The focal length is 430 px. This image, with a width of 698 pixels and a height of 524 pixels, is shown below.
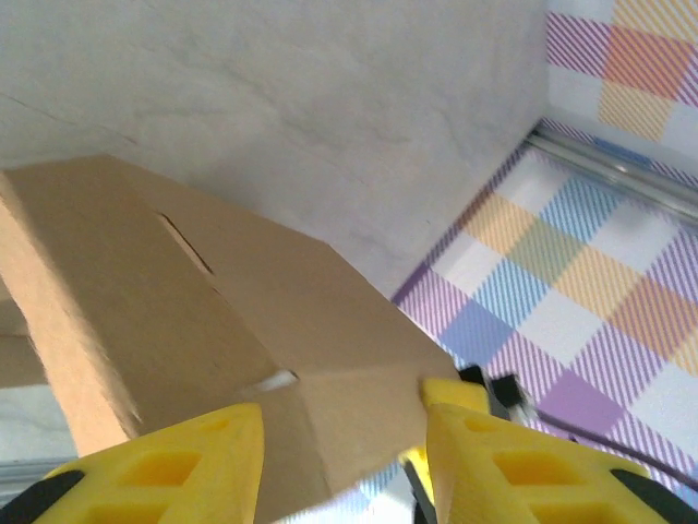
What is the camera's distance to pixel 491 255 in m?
0.722

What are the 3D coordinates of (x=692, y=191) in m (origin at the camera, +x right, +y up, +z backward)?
(0.497, 0.102, -0.603)

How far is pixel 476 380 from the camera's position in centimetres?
30.1

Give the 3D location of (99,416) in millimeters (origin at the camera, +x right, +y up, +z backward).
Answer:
(-71, -45, -124)

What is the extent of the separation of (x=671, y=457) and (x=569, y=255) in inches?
11.67

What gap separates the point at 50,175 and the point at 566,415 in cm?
65.8

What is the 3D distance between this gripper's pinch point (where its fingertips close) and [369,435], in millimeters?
72

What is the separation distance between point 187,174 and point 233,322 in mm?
205

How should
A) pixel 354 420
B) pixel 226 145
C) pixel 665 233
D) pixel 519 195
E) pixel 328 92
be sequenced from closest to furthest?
pixel 354 420 → pixel 226 145 → pixel 328 92 → pixel 665 233 → pixel 519 195

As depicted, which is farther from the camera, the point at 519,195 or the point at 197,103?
the point at 519,195

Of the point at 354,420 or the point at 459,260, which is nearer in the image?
the point at 354,420

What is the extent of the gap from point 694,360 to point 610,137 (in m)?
0.334

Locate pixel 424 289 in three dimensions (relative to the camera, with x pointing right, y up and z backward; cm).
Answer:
(14.3, -4.6, -74.8)

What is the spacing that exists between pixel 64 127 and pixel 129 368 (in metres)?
0.195

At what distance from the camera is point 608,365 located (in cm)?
60.1

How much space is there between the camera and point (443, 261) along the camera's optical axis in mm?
752

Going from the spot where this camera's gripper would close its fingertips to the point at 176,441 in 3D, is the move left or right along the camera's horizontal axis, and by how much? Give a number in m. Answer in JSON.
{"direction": "left", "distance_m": 0.029}

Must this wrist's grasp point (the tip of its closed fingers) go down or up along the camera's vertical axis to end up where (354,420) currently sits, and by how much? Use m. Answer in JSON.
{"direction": "down", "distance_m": 0.022}

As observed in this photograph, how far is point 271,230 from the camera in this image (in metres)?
0.284

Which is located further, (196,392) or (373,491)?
(373,491)

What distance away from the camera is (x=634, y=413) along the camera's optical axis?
569mm

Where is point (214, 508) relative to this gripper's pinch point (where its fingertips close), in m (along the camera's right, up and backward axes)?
(-0.019, 0.000, 0.032)

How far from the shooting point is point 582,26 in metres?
0.505

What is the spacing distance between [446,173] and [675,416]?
435 millimetres

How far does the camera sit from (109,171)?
0.643 ft

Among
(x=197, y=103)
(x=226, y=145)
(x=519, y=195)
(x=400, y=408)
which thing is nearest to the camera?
(x=400, y=408)

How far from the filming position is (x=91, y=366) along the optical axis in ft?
0.402
